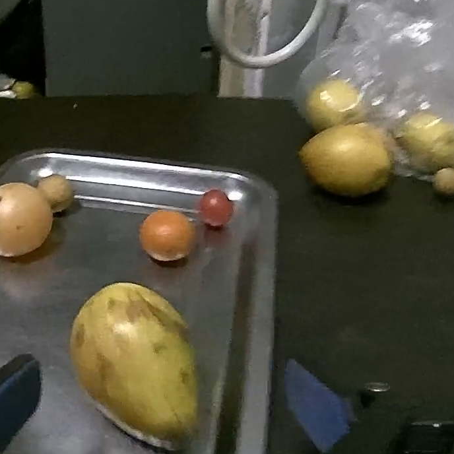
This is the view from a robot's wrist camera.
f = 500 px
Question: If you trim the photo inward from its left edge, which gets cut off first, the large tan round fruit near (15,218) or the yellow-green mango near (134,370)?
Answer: The large tan round fruit.

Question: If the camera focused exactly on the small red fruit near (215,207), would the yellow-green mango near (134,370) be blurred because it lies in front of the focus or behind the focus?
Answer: In front of the focus.

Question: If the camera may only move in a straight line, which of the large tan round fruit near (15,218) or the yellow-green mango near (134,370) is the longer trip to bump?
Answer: The large tan round fruit.

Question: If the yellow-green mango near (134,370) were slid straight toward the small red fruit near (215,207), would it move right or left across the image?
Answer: Right.

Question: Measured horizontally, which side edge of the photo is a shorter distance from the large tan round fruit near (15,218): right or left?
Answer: Left.

